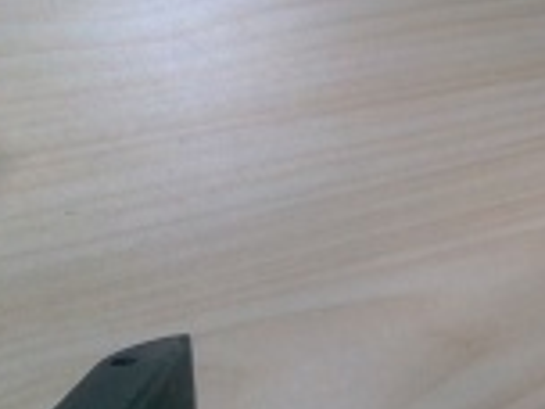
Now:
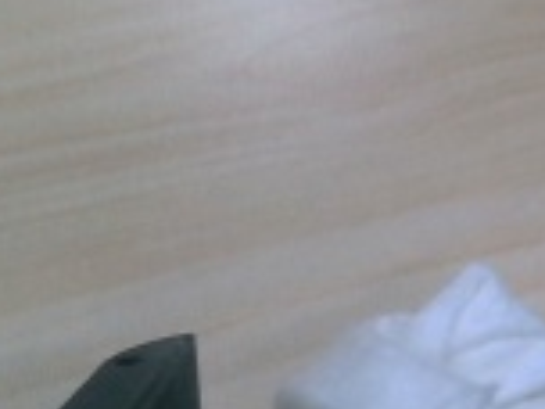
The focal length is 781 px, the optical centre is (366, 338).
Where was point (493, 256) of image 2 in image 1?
out of view
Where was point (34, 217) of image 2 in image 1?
out of view
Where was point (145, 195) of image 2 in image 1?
out of view
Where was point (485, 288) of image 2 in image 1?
out of view
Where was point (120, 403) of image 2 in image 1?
on the gripper
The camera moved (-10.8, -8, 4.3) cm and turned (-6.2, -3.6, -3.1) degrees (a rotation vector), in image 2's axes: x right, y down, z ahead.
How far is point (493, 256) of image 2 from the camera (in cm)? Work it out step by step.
Same point in image 1: out of view, so can't triangulate
Depth by eye ≈ 14.9 cm
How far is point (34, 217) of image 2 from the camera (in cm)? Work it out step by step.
Same point in image 1: out of view, so can't triangulate
Depth by eye ≈ 13.6 cm
